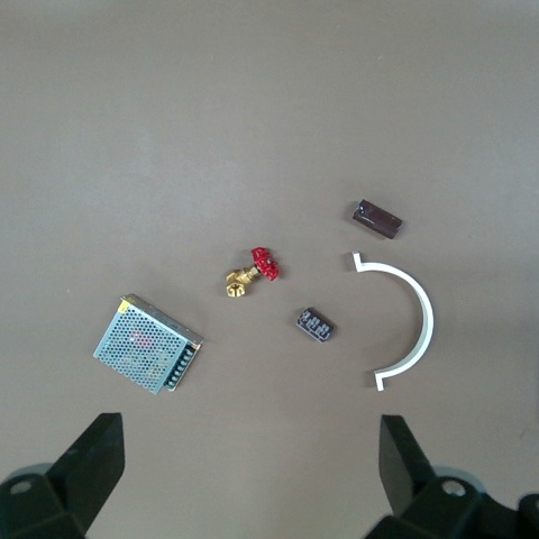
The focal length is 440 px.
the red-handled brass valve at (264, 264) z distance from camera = 59 cm
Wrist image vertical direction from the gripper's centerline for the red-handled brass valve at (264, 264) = up
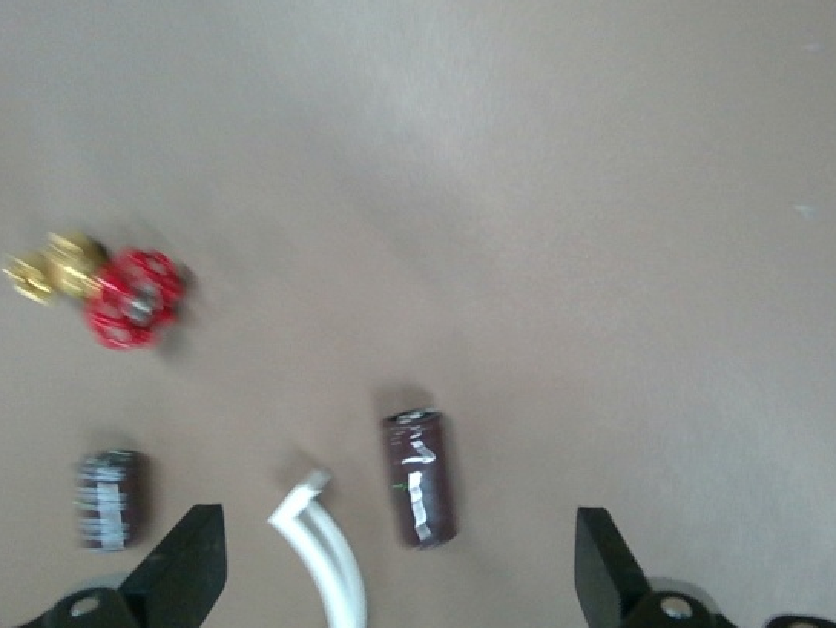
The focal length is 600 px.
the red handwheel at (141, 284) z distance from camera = 28 cm
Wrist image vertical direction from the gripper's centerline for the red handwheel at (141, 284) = up
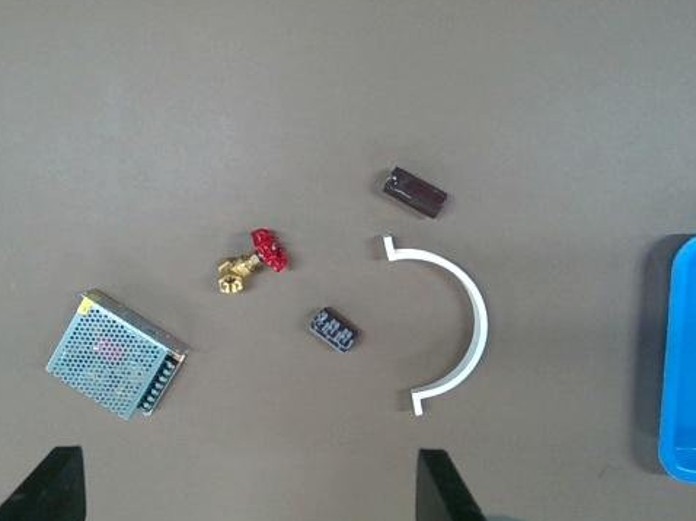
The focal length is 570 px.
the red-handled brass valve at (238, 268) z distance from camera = 60 cm
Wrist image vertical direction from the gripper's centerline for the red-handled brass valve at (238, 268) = up
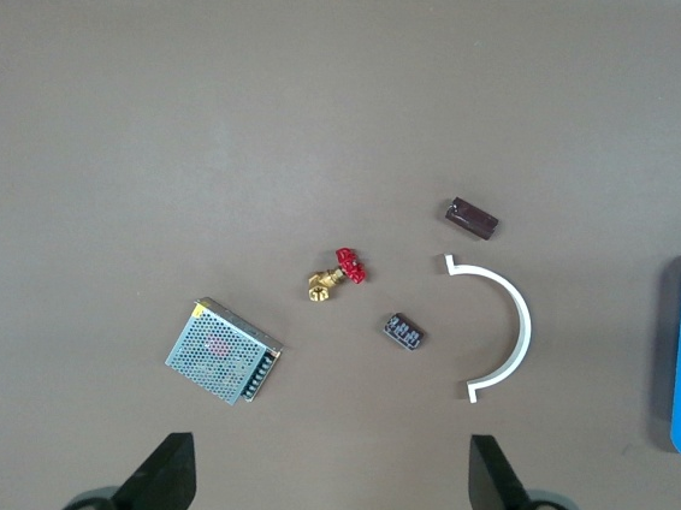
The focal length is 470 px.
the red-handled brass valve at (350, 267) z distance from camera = 58 cm
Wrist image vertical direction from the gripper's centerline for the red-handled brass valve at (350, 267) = up
